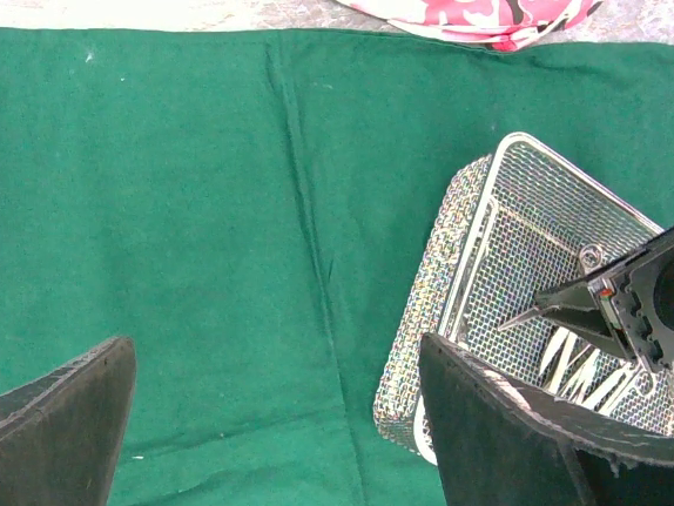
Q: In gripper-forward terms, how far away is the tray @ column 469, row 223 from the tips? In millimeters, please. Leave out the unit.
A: 177
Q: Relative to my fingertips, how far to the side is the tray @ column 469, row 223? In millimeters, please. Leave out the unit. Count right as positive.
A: 135
